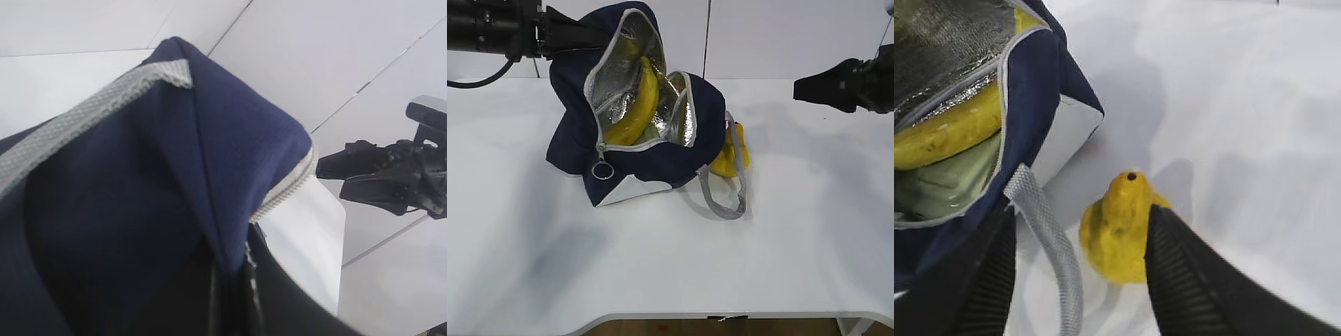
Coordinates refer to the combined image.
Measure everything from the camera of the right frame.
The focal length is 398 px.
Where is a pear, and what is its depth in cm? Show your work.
Location: (1120, 229)
Edges: (1104, 276), (1141, 172)
Size in the image = √((1141 − 1104)² + (276 − 172)²) = 110 px
True size ≈ 7.9 cm
Depth = focal length × true size / size in the image = 398 × 7.9 / 110 = 28.6 cm
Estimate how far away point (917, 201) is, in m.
0.34
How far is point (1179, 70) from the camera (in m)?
0.44
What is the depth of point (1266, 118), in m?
0.36
